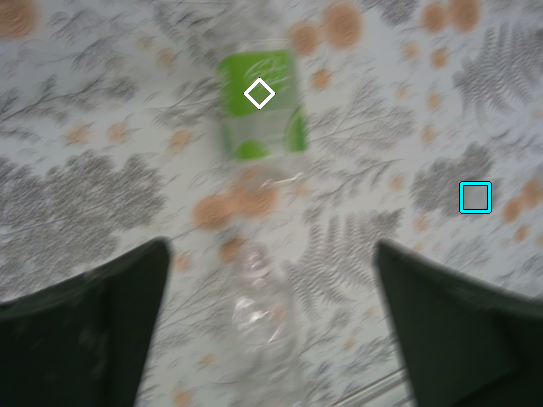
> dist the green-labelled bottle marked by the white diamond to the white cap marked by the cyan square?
Straight line: 28.2 centimeters.
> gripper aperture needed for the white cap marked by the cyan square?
I'd say 3.2 centimeters.
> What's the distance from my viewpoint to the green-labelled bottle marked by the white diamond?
It's roughly 22.9 centimeters from the lens.
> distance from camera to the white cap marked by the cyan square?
Roughly 36.6 centimeters from the viewpoint.
